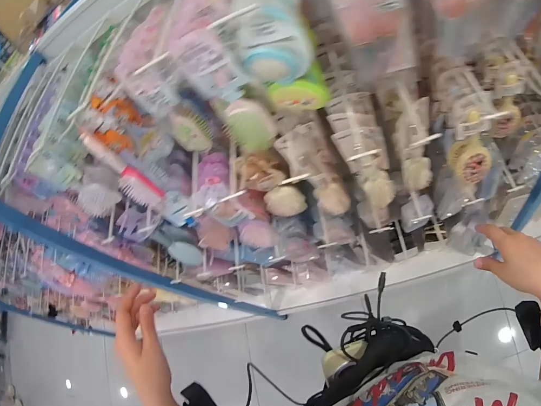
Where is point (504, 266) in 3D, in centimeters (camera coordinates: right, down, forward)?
(26.9, 7.9, 31.3)

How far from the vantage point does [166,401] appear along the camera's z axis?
1.077 ft

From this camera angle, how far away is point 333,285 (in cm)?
134.7

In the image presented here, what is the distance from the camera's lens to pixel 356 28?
13.75 inches

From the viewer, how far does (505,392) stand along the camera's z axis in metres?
0.200

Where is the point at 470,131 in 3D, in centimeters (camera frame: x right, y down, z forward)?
(33.3, -12.3, 47.9)

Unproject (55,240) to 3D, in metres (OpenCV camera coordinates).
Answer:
(-0.580, 0.098, 0.740)

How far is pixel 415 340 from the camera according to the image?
448 mm

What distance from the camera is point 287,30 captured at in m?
0.326

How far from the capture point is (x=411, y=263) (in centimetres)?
125.1

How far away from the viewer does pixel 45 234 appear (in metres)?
0.737

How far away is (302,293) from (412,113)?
103.8 cm

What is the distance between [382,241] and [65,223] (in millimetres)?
1010

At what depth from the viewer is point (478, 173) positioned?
1.853 feet
